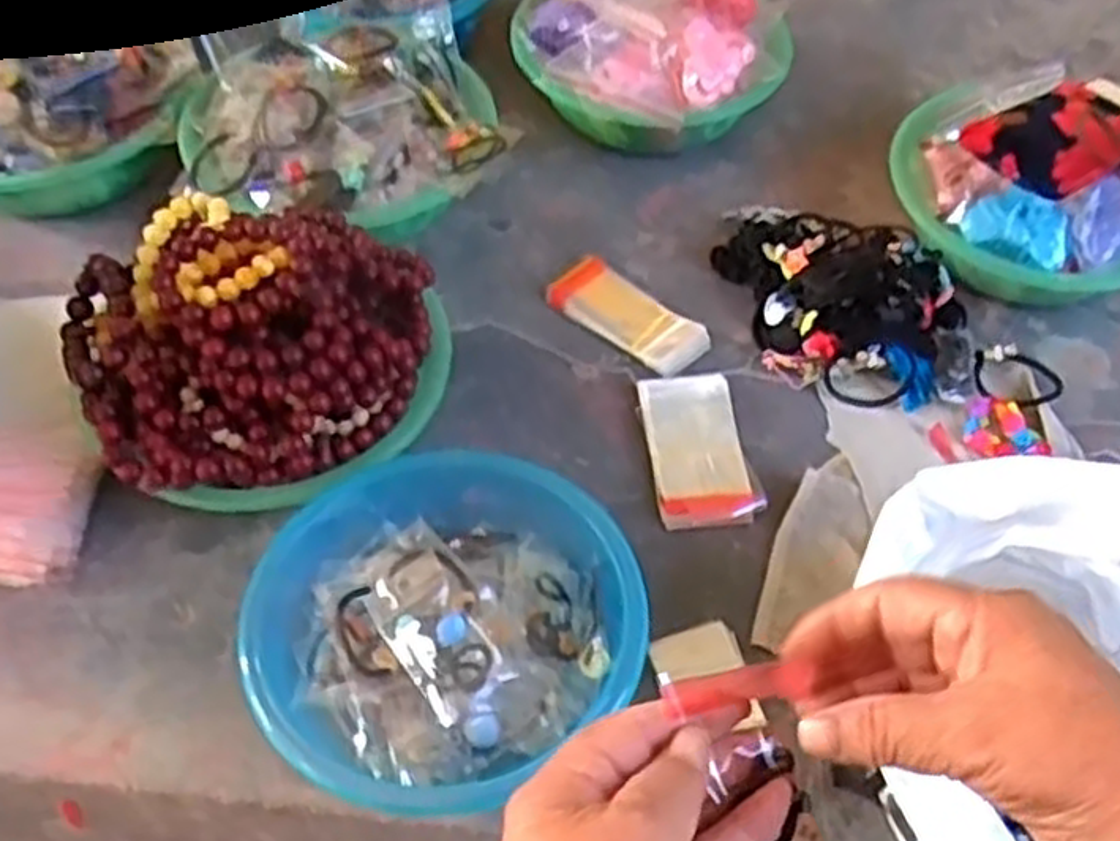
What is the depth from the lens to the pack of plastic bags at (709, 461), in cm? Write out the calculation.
Edges: (687, 376), (715, 527)
Actual span across the line of sight ≈ 10.9 cm
Apparent span = √((715 − 687)² + (527 − 376)²) = 154 px
Focal length ≈ 1070 px
Depth = focal length × actual span ÷ apparent span = 1070 × 10.9 ÷ 154 = 75.7 cm
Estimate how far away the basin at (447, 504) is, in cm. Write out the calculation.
Edges: (235, 632), (649, 632)
Actual span across the line of sight ≈ 24.9 cm
Apparent span = 649 − 235 = 414 px
Depth = focal length × actual span ÷ apparent span = 1070 × 24.9 ÷ 414 = 64.4 cm
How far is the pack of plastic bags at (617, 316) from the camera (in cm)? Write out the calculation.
Edges: (561, 275), (696, 361)
Actual span across the line of sight ≈ 12.4 cm
Apparent span = √((696 − 561)² + (361 − 275)²) = 160 px
Depth = focal length × actual span ÷ apparent span = 1070 × 12.4 ÷ 160 = 82.9 cm
